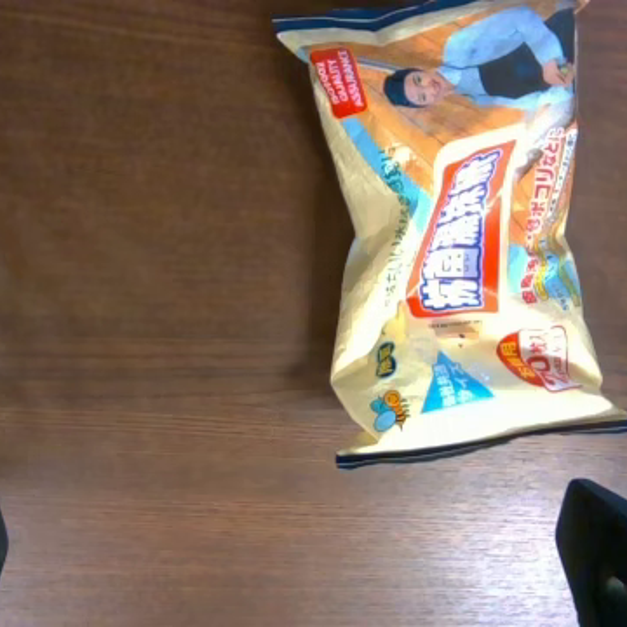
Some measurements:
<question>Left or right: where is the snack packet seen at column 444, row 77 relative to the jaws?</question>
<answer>right</answer>
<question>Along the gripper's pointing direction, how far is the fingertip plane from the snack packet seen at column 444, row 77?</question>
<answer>approx. 0.171 metres</answer>
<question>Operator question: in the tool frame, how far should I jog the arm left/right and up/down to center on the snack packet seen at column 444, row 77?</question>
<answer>right: 0.063 metres, up: 0.059 metres</answer>
